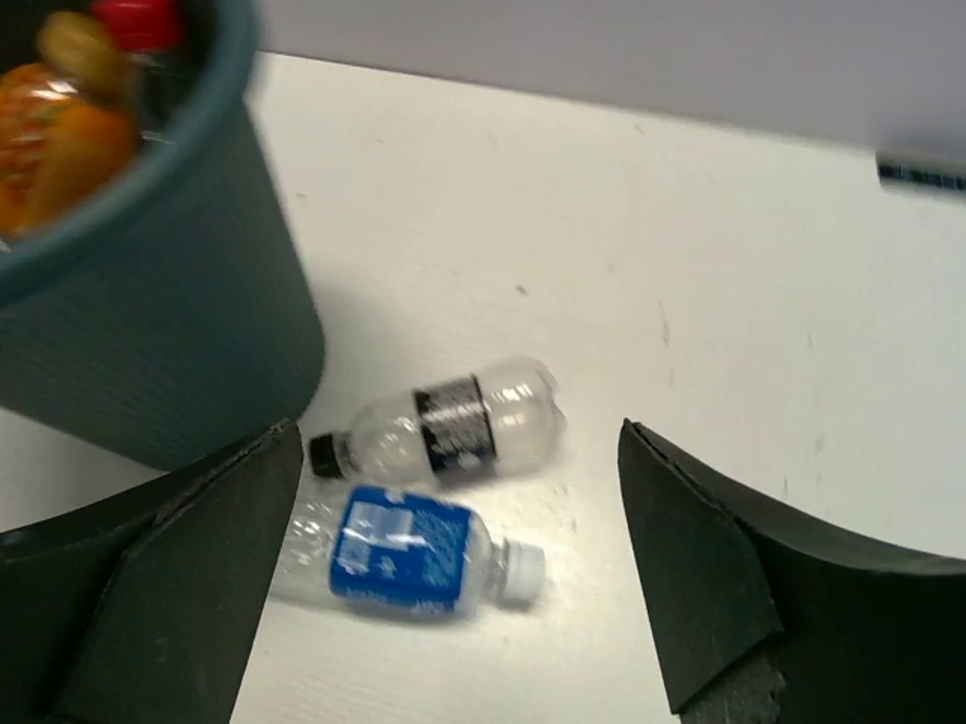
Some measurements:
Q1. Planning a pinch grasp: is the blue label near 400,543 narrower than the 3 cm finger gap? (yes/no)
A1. No.

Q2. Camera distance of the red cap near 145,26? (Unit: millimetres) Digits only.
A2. 261

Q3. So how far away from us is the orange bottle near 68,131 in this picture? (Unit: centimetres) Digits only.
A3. 28.4

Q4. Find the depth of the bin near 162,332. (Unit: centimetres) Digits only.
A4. 24.4

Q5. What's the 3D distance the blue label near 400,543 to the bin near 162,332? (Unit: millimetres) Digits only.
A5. 154

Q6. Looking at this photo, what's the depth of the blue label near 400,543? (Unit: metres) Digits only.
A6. 0.310

